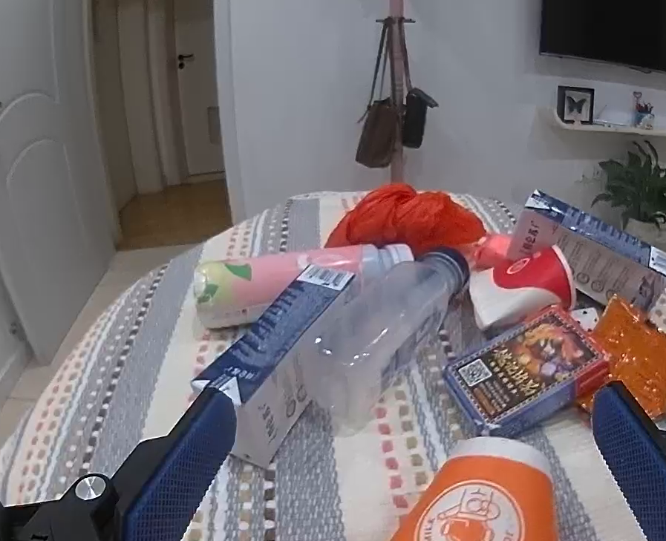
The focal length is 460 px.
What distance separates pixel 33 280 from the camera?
148.0cm

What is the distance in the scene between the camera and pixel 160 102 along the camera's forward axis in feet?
10.03

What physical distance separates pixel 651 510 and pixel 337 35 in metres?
1.89

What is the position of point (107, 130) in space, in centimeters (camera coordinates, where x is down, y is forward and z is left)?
(-90.4, 270.1, 154.8)

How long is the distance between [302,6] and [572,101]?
1257mm

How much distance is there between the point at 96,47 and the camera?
2.44 metres

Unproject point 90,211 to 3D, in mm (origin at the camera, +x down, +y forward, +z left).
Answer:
(-286, 2061, 1234)

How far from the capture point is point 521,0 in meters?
1.57

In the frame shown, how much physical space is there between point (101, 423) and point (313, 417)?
5.92 inches

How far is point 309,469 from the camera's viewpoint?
0.24m

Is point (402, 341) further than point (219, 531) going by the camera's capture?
Yes

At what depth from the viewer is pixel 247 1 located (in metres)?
1.60

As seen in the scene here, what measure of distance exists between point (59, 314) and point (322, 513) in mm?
1834

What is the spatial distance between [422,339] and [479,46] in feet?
5.83

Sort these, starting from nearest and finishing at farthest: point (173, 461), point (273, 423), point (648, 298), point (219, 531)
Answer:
point (173, 461)
point (219, 531)
point (273, 423)
point (648, 298)

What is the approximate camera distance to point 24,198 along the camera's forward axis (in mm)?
1426

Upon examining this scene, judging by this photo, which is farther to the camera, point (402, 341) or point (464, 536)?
point (402, 341)

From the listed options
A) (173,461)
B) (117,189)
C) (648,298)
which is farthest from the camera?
(117,189)

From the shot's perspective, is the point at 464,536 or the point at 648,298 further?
the point at 648,298

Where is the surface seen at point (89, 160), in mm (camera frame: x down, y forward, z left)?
(-543, 2064, 1273)

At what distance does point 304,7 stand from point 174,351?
1688mm

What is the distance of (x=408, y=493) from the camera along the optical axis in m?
0.22

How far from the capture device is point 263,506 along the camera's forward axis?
0.22 m
